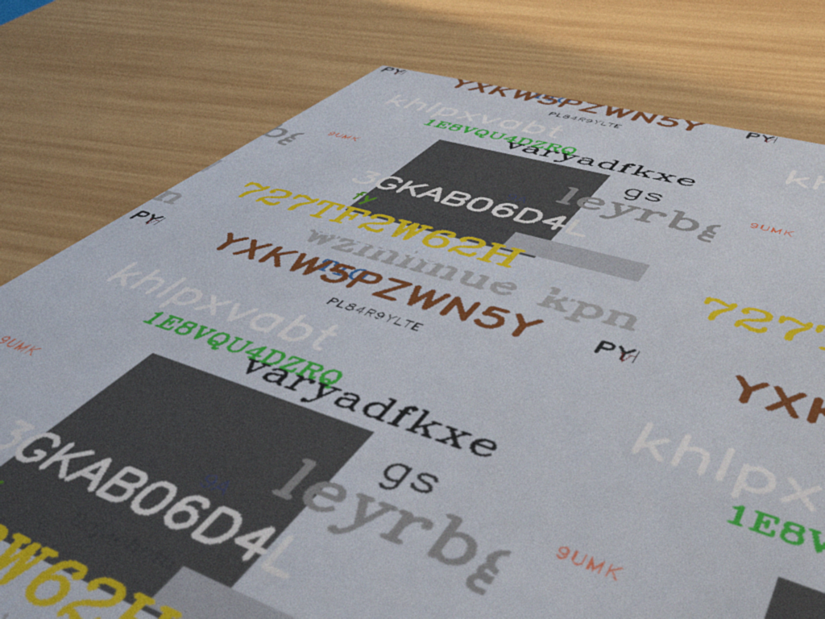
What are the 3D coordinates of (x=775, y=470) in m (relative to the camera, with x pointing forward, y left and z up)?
(0.185, -0.066, -0.029)

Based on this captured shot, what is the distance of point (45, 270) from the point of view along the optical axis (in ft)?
0.817

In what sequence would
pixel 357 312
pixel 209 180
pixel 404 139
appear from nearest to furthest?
pixel 357 312
pixel 209 180
pixel 404 139

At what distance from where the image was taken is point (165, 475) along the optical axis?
7.29 inches

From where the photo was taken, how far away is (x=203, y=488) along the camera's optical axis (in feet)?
0.598

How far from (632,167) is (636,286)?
0.068 m

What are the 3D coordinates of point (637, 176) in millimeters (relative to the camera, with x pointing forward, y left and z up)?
(291, -65, 38)

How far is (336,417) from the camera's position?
0.199 meters

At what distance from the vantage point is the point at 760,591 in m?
0.161

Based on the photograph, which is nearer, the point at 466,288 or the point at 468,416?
the point at 468,416

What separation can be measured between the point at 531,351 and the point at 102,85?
216 mm

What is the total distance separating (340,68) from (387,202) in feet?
0.370

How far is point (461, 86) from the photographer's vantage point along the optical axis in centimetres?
35.5

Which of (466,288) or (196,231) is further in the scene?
(196,231)

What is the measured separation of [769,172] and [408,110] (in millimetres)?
116

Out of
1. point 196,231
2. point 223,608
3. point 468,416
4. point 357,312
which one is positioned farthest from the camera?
point 196,231

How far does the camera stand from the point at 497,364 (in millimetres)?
214

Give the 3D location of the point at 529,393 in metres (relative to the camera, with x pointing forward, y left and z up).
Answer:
(0.205, -0.024, -0.017)

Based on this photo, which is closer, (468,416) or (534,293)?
(468,416)

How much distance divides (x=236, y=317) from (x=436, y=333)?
0.046m

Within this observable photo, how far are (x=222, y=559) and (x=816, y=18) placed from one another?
0.359 m

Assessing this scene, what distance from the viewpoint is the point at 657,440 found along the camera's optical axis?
19.2 cm

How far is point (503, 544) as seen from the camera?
0.170 metres
